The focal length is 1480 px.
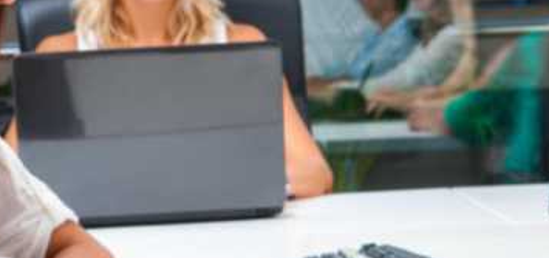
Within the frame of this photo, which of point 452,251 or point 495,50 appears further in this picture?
point 495,50

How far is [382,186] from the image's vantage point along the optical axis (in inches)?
185

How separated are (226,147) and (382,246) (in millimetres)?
633

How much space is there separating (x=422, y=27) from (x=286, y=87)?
4.53ft

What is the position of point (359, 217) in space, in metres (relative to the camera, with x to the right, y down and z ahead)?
(0.15, 0.16, 2.63)

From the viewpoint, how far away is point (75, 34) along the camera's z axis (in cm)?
347

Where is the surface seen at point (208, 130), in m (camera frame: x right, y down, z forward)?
(-0.11, 0.00, 2.53)

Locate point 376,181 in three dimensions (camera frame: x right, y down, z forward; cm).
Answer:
(32, 17, 471)

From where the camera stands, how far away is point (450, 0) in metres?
4.63

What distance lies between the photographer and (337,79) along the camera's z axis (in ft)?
15.2

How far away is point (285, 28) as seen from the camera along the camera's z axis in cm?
359

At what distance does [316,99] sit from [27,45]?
1.30 m

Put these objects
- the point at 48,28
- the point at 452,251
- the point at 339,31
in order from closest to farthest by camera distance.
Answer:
the point at 452,251 → the point at 48,28 → the point at 339,31

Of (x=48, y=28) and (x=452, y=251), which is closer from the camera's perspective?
(x=452, y=251)

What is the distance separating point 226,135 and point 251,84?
10 centimetres

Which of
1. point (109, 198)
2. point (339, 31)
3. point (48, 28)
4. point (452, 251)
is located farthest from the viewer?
point (339, 31)

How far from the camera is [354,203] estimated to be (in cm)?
284

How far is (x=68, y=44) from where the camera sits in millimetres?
3453

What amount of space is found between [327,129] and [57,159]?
2.21 m

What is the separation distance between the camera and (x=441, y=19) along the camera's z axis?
4645mm

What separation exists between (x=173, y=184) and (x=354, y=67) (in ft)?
6.95

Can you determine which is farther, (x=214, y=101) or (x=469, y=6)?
(x=469, y=6)

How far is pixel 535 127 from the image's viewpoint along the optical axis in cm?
475
